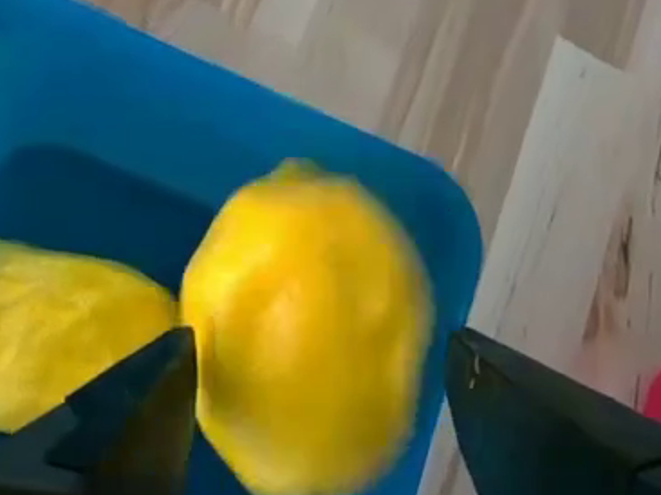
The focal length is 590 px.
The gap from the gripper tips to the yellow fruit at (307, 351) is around 0.006 m.
